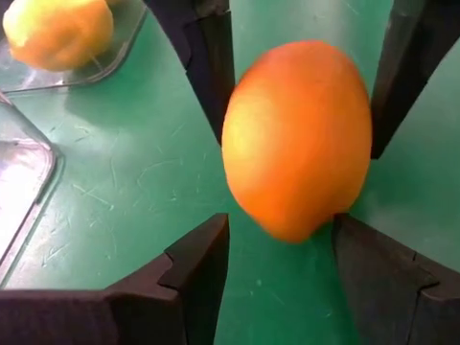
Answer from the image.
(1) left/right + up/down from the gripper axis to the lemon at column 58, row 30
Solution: 138 mm to the left, then 76 mm up.
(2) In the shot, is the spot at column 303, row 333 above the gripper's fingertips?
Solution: No.
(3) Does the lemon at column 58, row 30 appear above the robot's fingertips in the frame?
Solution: Yes.
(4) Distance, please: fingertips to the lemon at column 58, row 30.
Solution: 198 mm.
